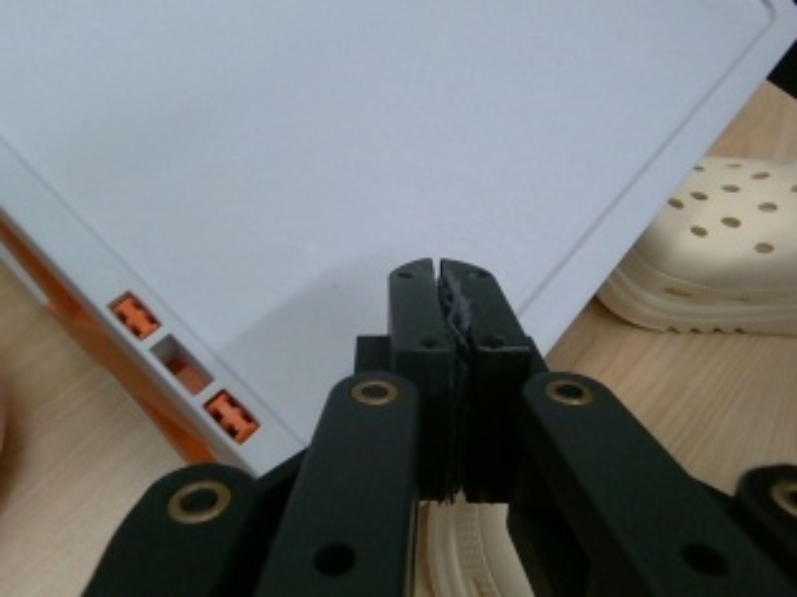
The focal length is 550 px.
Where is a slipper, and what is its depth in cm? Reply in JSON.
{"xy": [775, 254], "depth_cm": 28.6}
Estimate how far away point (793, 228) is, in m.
0.286
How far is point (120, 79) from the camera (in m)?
0.129
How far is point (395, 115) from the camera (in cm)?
14.0
